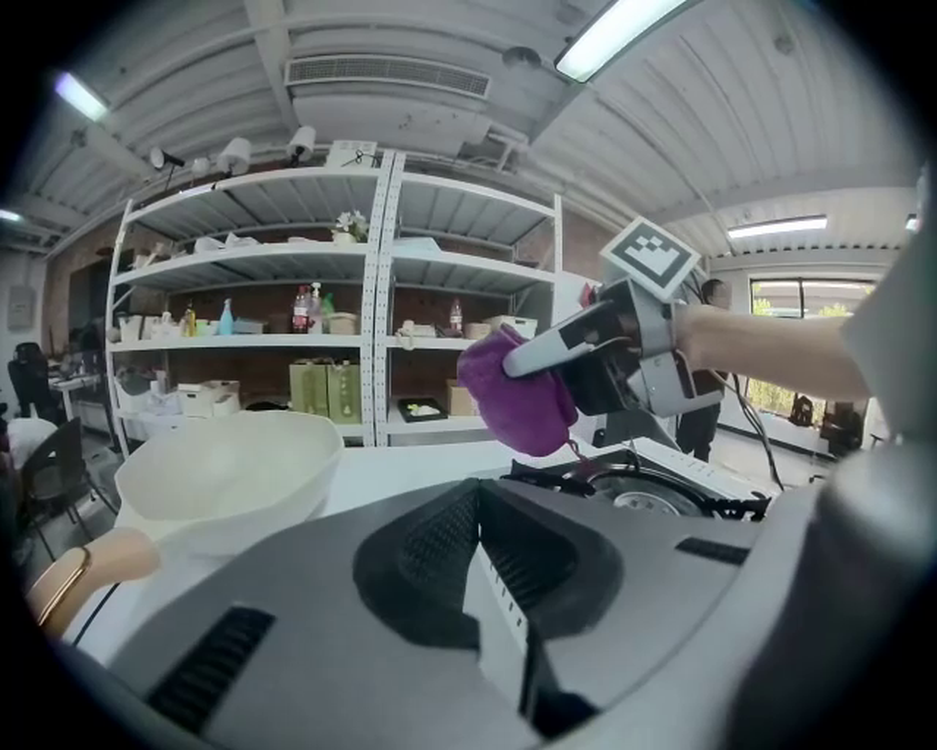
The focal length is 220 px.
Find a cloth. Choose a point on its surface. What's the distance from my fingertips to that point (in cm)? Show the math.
Where the fingertips would meet: at (487, 475), depth ≈ 11.0 cm
Cloth: at (529, 412), depth ≈ 20.1 cm
Ahead = object depth - fingertip depth = 20.1 - 11.0 = 9.1 cm
Right of the fingertips ≈ 4.5 cm
Down from the fingertips ≈ -1.7 cm
Total distance = √(ahead² + right² + down²) = √(9.1² + 4.5² + (-1.7)²) = 10.3 cm
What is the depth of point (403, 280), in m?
1.445
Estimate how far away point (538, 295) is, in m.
1.410
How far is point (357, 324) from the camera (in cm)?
96.5
